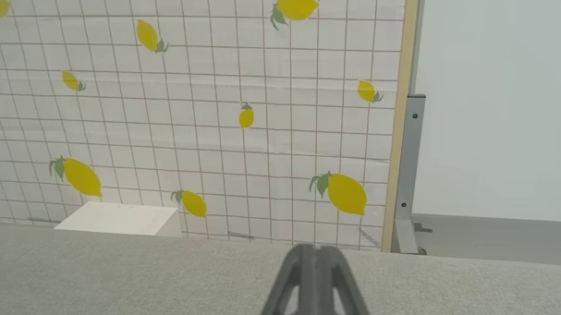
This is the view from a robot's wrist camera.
| depth difference (point (x=527, y=222) farther than point (x=189, y=76)) (millimetres) | 140 |
| depth difference (point (x=493, y=196) farther than point (x=524, y=3)) (millimetres) | 138 |
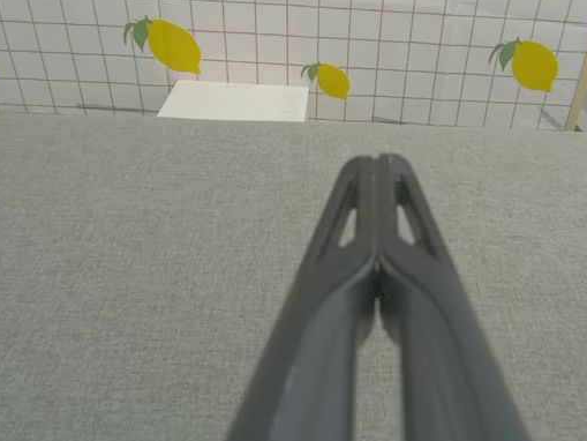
| depth difference (point (x=521, y=155) farther than point (x=537, y=239)) (millimetres) | 66 |
| depth difference (point (x=377, y=134) farther than point (x=483, y=236)) (millimetres) | 93 |
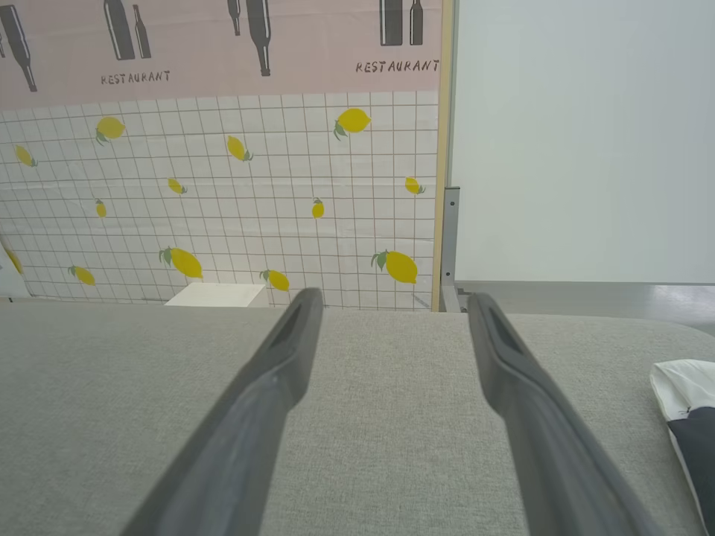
| depth difference (point (x=132, y=286) farther than point (x=550, y=330)) (millimetres) | 675 |
| depth difference (point (x=76, y=161) farther than point (x=280, y=64)) (millimetres) | 165 |
